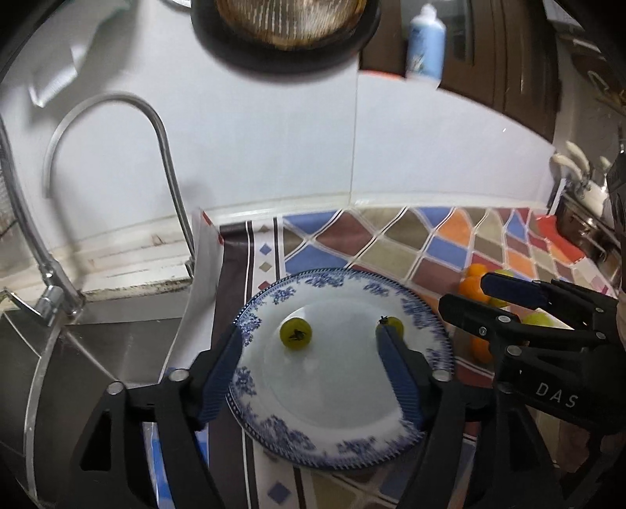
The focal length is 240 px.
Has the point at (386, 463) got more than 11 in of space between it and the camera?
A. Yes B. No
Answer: B. No
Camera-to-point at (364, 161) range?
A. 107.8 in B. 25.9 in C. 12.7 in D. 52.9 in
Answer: C. 12.7 in
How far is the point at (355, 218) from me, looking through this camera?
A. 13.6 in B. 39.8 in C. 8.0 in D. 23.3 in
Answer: A. 13.6 in
